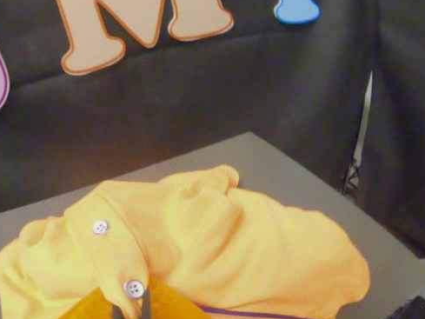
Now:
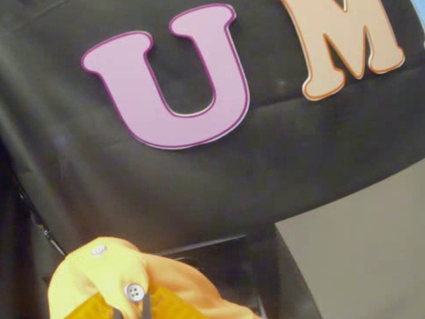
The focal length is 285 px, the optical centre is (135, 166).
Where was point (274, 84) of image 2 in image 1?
[37, 60]
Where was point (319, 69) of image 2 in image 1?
[85, 38]
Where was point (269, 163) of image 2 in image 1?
[40, 144]
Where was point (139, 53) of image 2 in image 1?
out of view
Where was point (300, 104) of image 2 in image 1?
[70, 79]
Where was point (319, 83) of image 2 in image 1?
[85, 55]
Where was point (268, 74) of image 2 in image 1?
[30, 50]
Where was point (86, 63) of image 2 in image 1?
out of view
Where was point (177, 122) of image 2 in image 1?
out of view
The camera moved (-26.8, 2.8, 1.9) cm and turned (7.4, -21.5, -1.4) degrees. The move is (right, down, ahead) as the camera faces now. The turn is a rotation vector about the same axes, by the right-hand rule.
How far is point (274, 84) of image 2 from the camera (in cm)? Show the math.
Match in image 1: (37, 60)
Lens distortion: too large to triangulate
Depth by eye ≈ 49.4 cm
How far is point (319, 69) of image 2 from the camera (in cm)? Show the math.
Match in image 1: (85, 38)
Lens distortion: too large to triangulate
Depth by eye ≈ 45.0 cm
